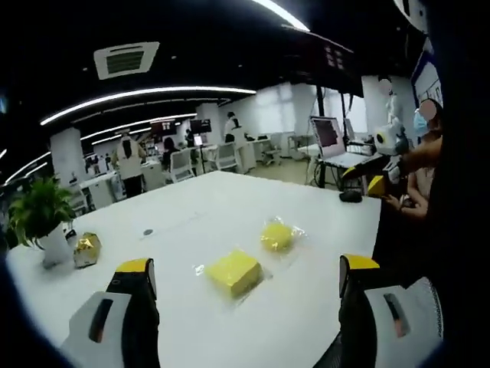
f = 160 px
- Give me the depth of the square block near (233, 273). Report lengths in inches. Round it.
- It's roughly 11 inches from the lens.
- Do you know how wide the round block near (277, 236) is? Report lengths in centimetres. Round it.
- 9 centimetres, roughly.
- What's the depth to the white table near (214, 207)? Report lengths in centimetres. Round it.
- Around 67 centimetres.
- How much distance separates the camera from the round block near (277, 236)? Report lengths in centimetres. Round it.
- It's 38 centimetres away.
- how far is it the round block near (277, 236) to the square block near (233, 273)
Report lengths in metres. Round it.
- Roughly 0.15 metres.
